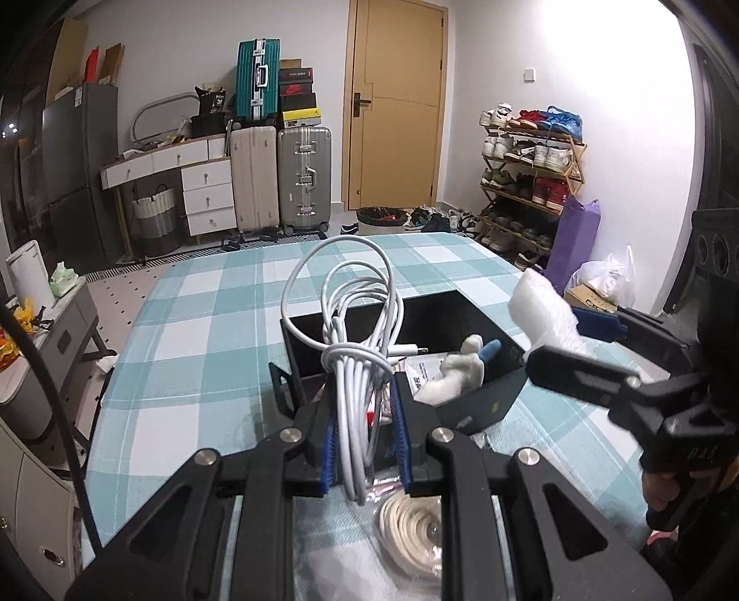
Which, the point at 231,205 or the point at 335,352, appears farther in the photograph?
the point at 231,205

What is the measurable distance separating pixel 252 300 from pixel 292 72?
1896 millimetres

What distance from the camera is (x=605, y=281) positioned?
3.337 feet

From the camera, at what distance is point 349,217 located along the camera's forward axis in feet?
7.321

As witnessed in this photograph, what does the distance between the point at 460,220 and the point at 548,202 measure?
2.771 feet

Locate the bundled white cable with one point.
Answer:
(355, 370)

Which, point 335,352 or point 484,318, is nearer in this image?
point 335,352

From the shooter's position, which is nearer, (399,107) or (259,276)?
(259,276)

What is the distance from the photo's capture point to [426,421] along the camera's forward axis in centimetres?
8.6

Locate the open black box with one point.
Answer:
(323, 342)

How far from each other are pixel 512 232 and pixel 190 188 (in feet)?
6.736

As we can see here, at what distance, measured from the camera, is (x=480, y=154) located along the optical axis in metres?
1.925

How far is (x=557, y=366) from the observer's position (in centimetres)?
9.5

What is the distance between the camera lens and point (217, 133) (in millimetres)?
1378

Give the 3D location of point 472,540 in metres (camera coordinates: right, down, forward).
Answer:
(0.022, 0.048, 0.041)

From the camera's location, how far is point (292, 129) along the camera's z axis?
150.5 centimetres

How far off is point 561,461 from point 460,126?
8.649ft

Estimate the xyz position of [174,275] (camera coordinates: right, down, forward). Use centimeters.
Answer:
(-35.9, -6.0, 43.7)

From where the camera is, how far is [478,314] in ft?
0.829
